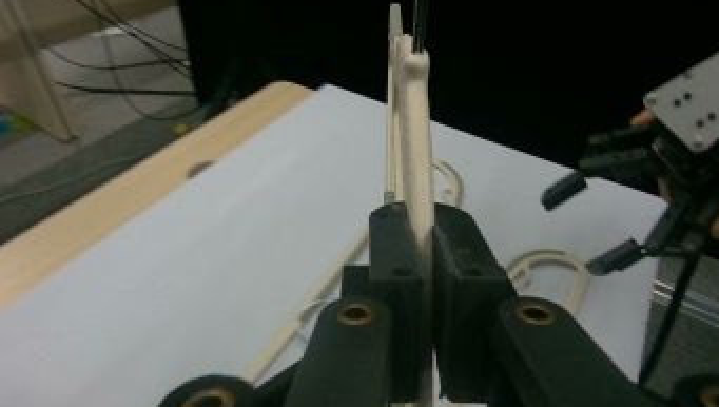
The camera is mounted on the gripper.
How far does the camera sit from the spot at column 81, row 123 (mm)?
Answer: Approximately 1688 mm.
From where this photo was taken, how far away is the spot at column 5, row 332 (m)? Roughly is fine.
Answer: Approximately 0.39 m.
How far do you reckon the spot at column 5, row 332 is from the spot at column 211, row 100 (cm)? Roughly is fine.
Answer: Approximately 123 cm.
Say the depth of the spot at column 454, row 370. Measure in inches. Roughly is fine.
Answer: Approximately 3 in.
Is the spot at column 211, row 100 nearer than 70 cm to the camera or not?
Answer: Nope.
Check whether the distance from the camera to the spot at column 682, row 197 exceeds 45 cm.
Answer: Nope.
